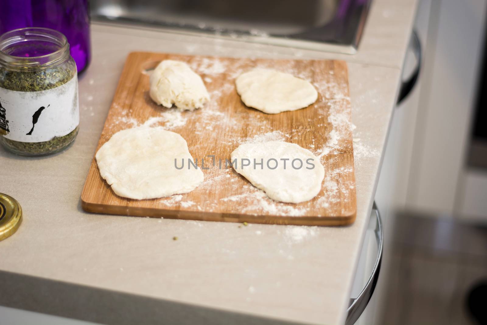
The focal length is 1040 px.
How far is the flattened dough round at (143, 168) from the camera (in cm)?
120.8
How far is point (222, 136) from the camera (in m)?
1.266
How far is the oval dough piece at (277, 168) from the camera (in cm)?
120.3
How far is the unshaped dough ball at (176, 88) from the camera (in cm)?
129.9
